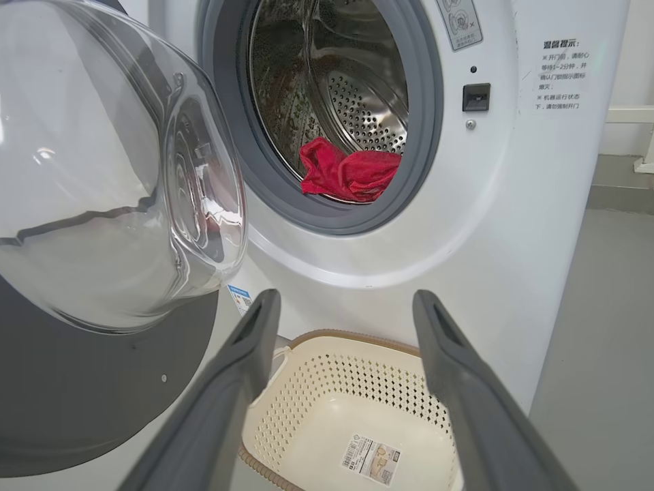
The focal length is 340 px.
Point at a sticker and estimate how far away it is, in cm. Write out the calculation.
Pixel: (370, 459)
Edge pixels: (346, 449), (396, 469)
Apparent size = sqrt((396 - 346)**2 + (469 - 449)**2) = 54 px
Real size ~ 7.6 cm
Depth = focal length * real size / apparent size = 340 * 7.6 / 54 = 47.9 cm
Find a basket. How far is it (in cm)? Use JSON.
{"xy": [346, 430], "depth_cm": 53.2}
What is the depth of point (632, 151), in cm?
91.1
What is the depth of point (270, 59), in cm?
55.7
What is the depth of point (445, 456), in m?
0.467
